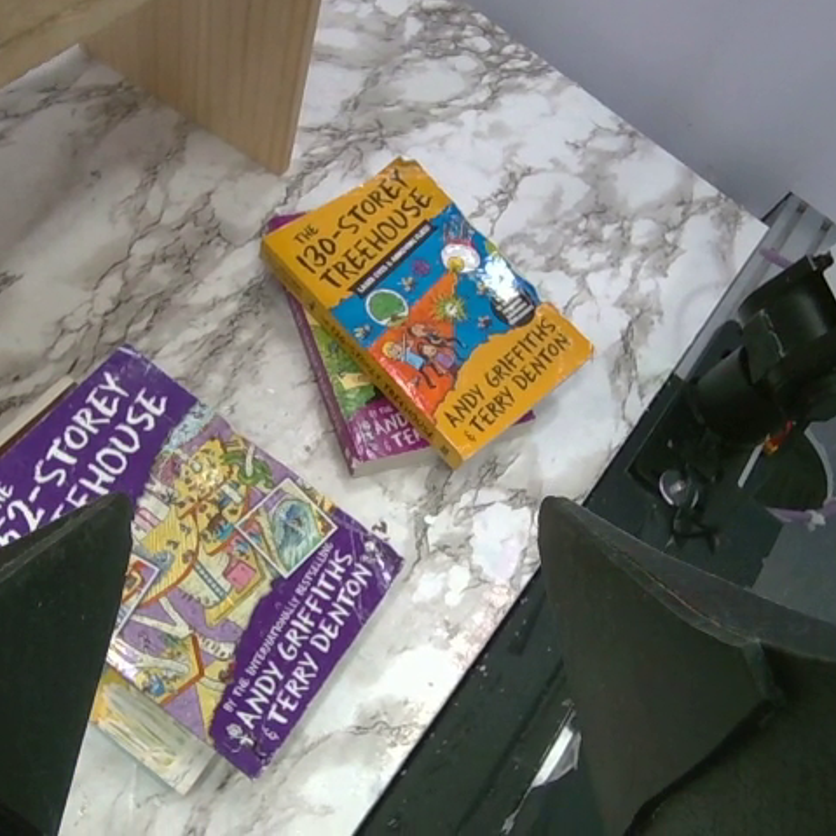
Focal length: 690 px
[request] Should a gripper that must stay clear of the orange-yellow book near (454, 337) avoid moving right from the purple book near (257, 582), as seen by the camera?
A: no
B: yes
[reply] B
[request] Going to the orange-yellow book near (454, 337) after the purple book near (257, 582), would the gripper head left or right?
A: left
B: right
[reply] B
